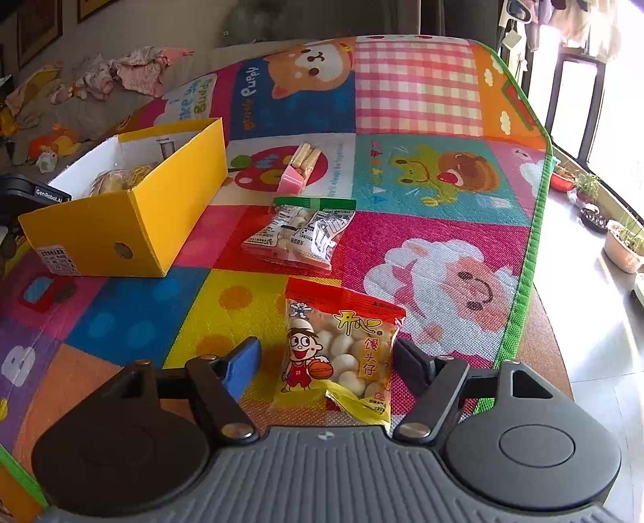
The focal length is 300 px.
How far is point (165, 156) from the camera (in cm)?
32.2
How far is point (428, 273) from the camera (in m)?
0.213
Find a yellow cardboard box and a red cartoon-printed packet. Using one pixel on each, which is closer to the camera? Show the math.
Yellow cardboard box: pixel (135, 231), depth: about 17.9 cm
Red cartoon-printed packet: pixel (341, 333), depth: about 13.4 cm
Comparison: 13.4 < 17.9
Answer: red cartoon-printed packet
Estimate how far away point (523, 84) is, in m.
2.471
